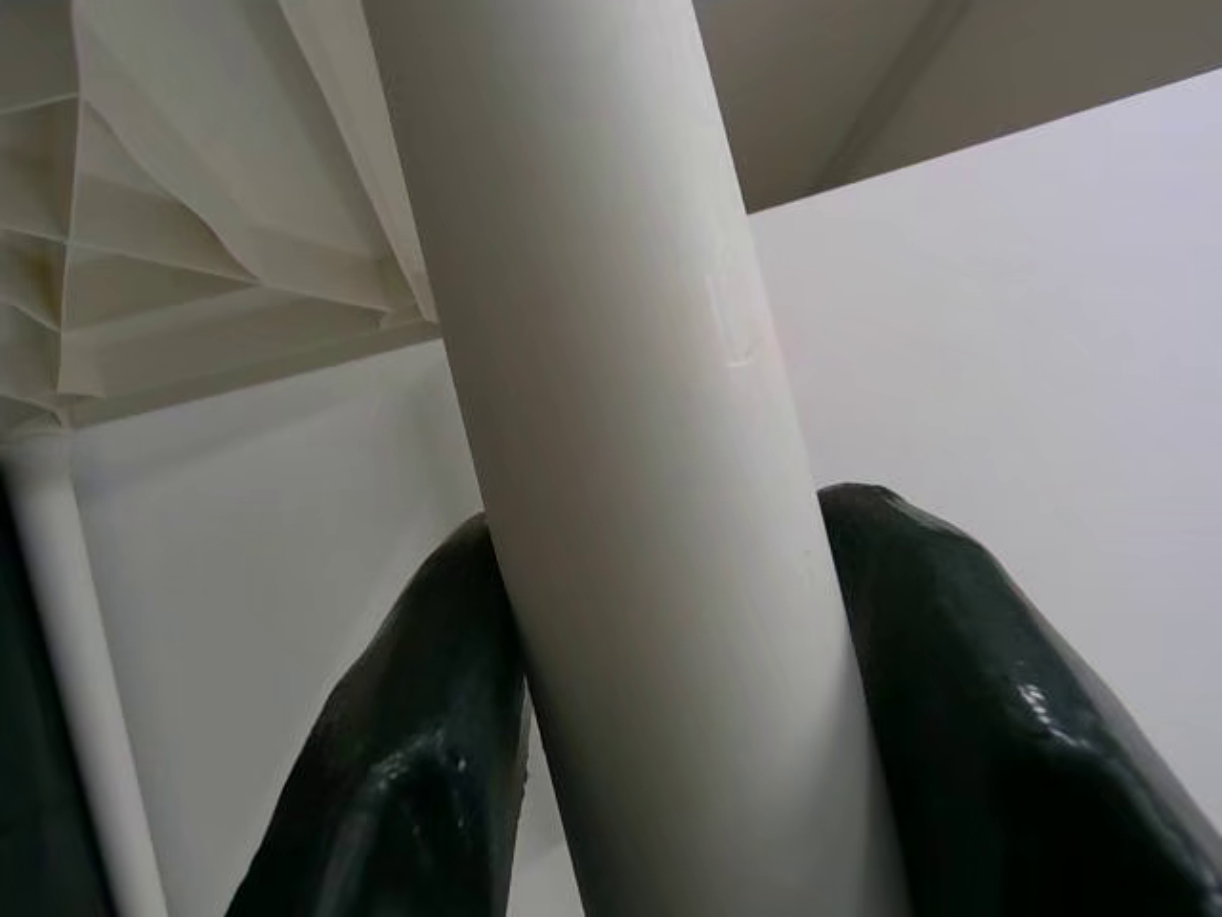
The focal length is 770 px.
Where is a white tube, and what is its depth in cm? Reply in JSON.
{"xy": [621, 383], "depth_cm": 6.6}
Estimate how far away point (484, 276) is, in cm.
6.9
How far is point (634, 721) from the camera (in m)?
0.068
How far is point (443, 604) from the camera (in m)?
0.071
